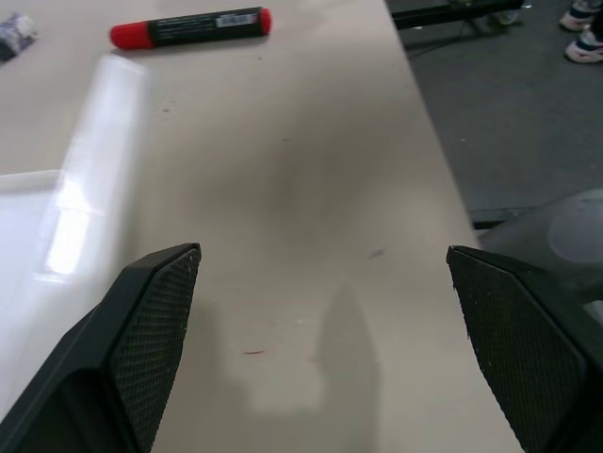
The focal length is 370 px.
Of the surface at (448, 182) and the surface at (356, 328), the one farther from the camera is the surface at (448, 182).
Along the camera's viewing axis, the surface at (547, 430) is 6 centimeters out.
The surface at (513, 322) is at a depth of 7 centimeters.
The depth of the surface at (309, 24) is 30 centimeters.
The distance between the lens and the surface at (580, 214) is 32 centimeters.
